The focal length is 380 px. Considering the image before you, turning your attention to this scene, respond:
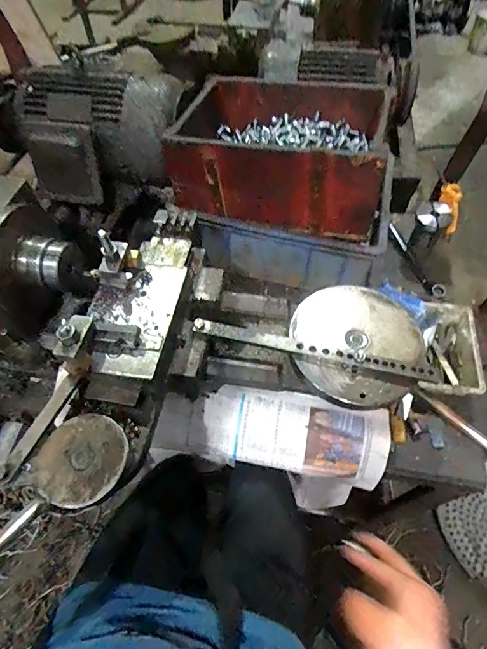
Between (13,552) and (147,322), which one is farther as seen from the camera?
(13,552)

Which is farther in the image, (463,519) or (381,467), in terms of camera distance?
(463,519)

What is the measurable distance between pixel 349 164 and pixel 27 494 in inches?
50.26

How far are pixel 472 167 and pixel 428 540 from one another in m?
2.146

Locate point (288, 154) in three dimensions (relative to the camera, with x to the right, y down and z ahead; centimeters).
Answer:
(6.8, -25.4, 56.8)

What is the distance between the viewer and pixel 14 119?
27.53 inches

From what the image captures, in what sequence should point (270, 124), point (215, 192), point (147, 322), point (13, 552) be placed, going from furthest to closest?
1. point (13, 552)
2. point (270, 124)
3. point (215, 192)
4. point (147, 322)

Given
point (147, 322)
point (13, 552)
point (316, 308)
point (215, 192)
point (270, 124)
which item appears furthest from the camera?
point (13, 552)

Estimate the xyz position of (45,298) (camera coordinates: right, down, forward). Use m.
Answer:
(-0.308, -0.041, 0.593)

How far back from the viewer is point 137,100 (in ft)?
2.195

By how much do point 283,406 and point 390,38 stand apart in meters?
1.067

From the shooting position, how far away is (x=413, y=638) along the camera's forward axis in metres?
0.305

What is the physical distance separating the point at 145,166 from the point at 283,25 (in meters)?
0.829

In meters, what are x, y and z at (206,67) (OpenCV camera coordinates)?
(-0.110, -0.758, 1.122)

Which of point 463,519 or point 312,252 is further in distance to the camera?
point 463,519

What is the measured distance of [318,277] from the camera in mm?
739

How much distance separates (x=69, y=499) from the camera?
403 millimetres

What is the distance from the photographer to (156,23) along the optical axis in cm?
113.0

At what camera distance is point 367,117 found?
2.298 ft

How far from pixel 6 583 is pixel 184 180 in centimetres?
121.7

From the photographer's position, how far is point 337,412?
0.580 m

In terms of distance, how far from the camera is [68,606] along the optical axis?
507 mm

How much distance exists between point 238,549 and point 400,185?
0.948 m
